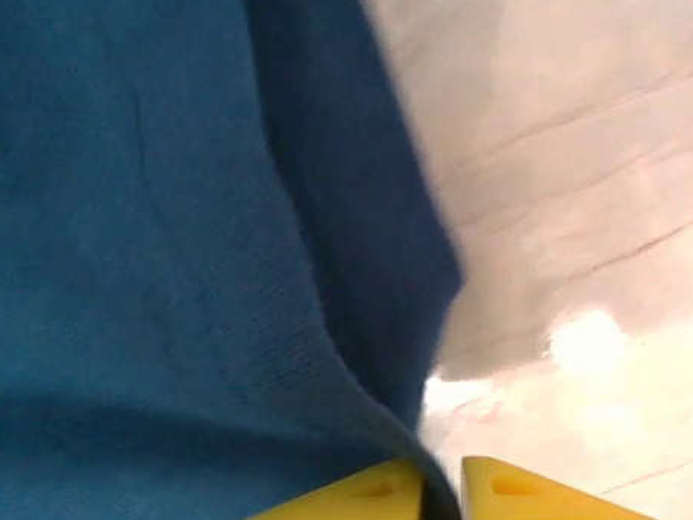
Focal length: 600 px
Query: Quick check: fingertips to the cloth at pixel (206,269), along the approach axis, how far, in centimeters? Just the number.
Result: 1.7
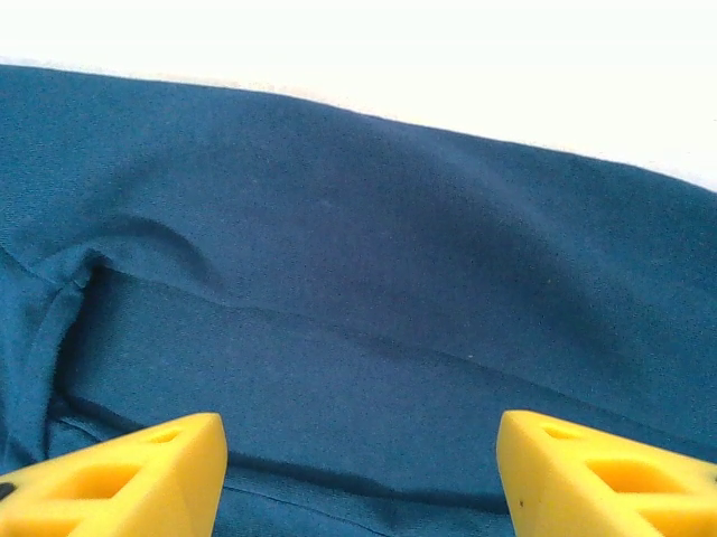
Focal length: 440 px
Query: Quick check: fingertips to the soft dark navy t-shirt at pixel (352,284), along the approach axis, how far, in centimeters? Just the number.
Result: 7.2
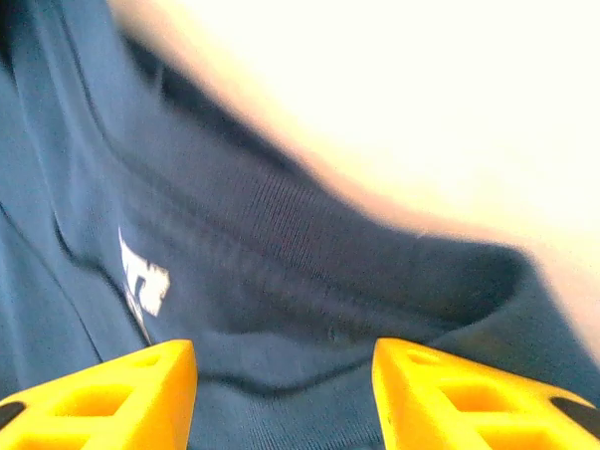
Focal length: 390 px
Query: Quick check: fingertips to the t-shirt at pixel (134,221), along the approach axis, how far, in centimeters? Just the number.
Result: 3.7
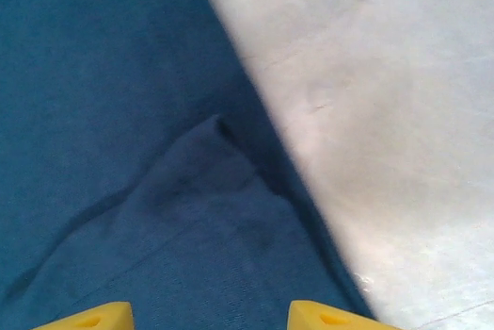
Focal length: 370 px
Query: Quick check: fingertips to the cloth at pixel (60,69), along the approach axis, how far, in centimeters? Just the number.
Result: 7.4
